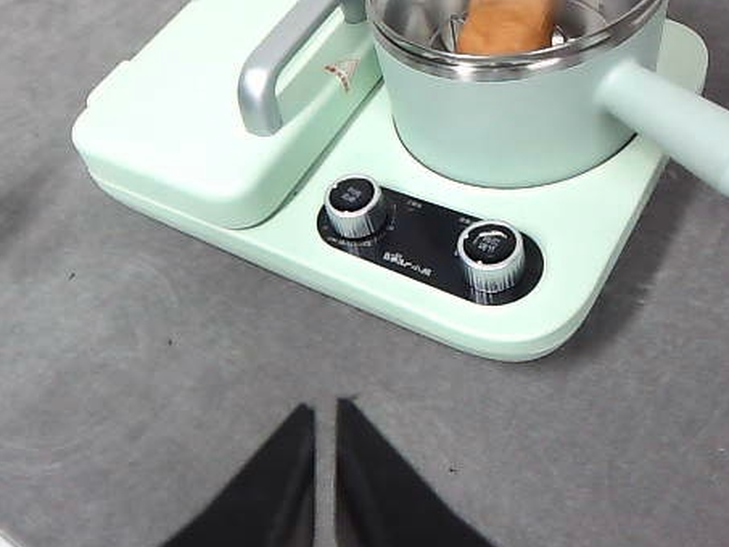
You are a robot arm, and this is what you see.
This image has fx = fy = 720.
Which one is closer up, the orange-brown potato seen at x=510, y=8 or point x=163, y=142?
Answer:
the orange-brown potato seen at x=510, y=8
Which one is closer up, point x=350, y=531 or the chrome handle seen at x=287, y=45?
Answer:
point x=350, y=531
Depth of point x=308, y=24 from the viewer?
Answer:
43.1 centimeters
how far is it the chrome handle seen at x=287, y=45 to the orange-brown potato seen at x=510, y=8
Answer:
12.9 centimeters
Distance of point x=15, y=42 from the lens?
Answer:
72.8 centimeters
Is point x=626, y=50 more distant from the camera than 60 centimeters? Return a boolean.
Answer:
false
